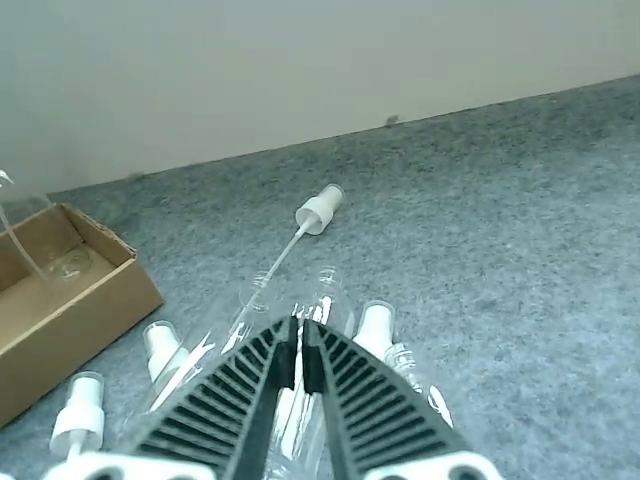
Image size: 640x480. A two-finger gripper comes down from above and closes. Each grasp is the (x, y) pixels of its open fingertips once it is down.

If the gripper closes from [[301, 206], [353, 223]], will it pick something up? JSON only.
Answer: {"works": true}

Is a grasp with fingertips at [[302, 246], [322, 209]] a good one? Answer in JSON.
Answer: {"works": false, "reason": "too_narrow"}

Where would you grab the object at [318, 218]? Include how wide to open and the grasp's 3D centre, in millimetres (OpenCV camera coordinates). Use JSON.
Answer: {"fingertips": [[291, 221], [336, 233]], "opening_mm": 41, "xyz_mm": [-13, -10, 321]}

